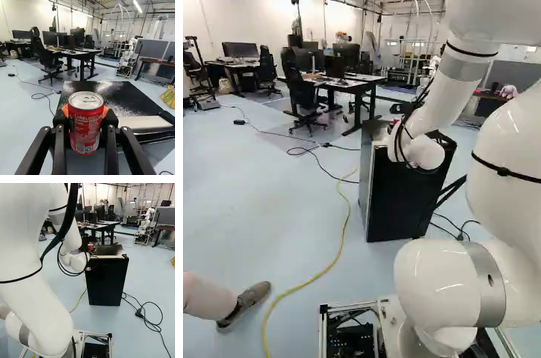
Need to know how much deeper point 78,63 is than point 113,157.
13.4 ft.

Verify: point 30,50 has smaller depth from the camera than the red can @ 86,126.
No.

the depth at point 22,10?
14.0 ft.

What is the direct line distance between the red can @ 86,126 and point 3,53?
21.9 ft.

